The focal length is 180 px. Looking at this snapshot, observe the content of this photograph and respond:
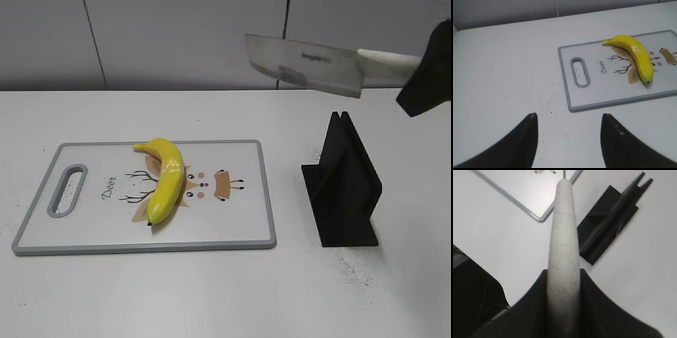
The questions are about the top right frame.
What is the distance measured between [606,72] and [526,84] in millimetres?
211

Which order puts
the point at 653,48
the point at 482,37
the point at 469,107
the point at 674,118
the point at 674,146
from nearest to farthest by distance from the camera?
the point at 674,146 → the point at 674,118 → the point at 469,107 → the point at 653,48 → the point at 482,37

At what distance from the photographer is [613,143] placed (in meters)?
0.093

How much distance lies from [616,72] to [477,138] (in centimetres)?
35.7

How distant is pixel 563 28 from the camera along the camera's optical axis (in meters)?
0.609

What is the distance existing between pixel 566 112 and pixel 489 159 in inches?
13.18

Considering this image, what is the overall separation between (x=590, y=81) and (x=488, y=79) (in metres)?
0.276

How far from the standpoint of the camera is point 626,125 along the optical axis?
371 millimetres

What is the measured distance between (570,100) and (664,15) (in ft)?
1.546

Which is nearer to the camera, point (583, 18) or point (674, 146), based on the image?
point (674, 146)

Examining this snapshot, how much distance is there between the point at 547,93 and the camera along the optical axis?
1.436 ft

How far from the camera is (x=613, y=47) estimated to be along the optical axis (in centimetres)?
51.8

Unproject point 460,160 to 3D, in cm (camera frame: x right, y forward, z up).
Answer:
(-20.4, 35.3, -14.9)

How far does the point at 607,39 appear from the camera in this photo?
0.551 m

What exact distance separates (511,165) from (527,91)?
386 mm

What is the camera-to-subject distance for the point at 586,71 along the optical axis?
18.36 inches

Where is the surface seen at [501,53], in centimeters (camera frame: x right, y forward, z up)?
(-19.6, 54.8, 9.3)

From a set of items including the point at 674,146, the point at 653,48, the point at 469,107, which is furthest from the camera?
the point at 653,48

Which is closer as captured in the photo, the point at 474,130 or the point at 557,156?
the point at 557,156

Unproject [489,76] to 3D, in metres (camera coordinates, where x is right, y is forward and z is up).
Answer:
(-0.208, 0.491, 0.019)

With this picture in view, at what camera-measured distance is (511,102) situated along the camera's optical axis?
431mm

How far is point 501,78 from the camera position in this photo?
483 mm

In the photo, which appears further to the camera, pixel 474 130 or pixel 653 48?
pixel 653 48
